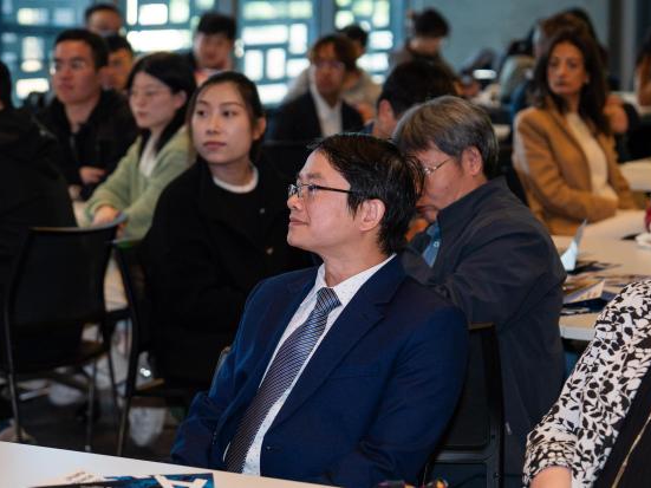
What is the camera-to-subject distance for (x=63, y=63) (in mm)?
9347

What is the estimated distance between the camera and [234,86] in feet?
21.1

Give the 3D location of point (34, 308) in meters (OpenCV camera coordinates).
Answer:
(-0.94, 0.21, 6.37)

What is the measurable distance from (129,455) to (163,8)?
30.0ft

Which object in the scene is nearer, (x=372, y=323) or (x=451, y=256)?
(x=372, y=323)

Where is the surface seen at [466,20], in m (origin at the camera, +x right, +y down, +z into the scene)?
(1.64, -2.60, 22.99)

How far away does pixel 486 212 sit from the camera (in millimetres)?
4848

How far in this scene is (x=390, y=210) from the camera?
3.93 m

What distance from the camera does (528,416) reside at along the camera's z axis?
14.9ft

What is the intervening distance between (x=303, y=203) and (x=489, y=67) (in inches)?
659

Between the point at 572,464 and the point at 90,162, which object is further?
the point at 90,162

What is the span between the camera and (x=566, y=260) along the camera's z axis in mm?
5739

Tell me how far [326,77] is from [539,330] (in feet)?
22.8

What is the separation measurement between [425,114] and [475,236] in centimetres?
45

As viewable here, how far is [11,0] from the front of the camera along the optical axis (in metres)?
13.5

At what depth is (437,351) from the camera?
12.0ft

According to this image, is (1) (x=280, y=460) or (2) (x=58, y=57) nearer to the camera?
(1) (x=280, y=460)

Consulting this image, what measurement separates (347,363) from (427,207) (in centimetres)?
138

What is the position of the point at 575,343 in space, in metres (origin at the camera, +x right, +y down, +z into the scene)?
(0.80, 0.32, 6.32)

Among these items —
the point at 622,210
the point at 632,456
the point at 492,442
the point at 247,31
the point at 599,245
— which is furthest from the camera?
the point at 247,31

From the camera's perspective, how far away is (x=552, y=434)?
11.5ft

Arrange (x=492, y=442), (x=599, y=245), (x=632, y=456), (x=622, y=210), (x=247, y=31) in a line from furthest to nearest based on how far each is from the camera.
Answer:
(x=247, y=31) → (x=622, y=210) → (x=599, y=245) → (x=492, y=442) → (x=632, y=456)

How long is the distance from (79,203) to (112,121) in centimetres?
74
